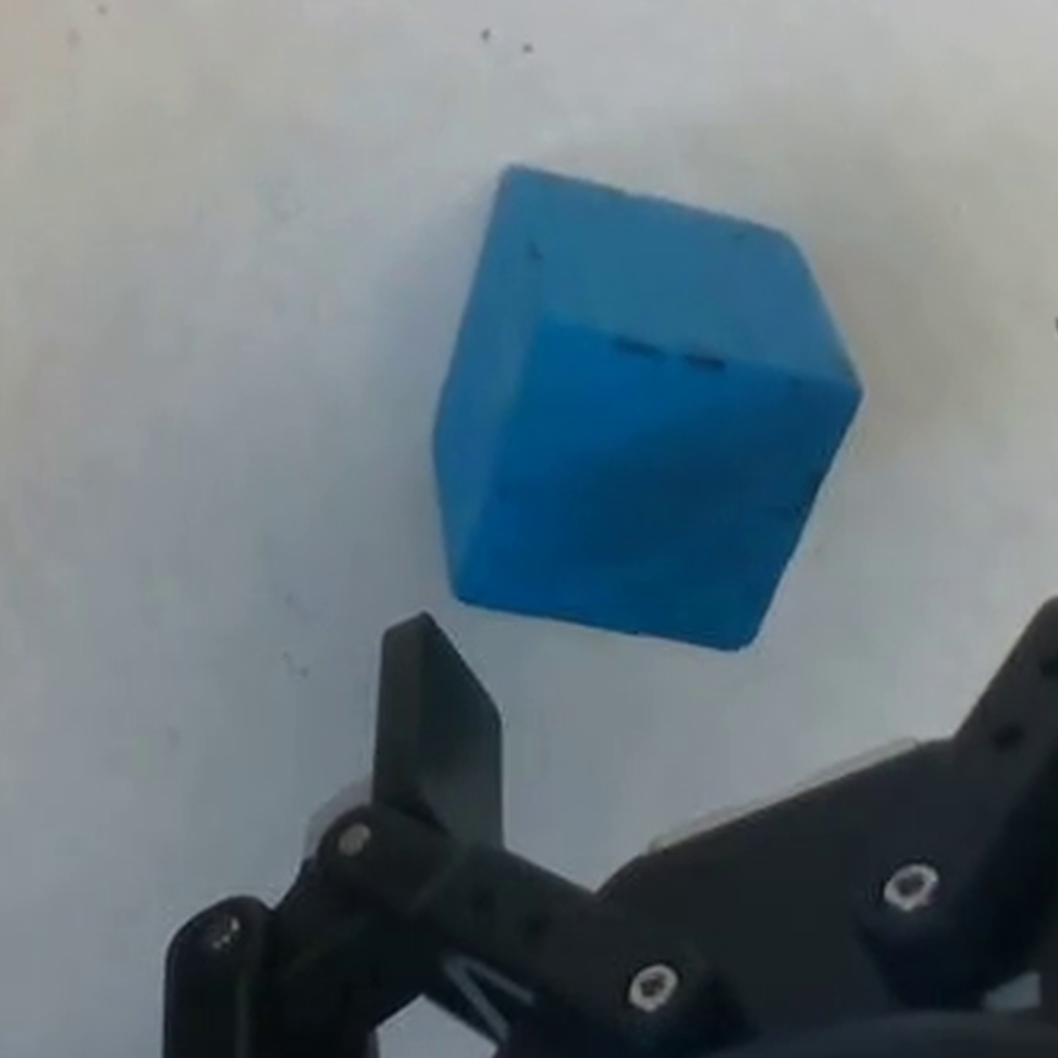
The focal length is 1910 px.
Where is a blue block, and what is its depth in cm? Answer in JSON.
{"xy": [639, 412], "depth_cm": 27.0}
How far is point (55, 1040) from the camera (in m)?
0.416
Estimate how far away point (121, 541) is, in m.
0.336
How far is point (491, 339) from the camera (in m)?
0.288
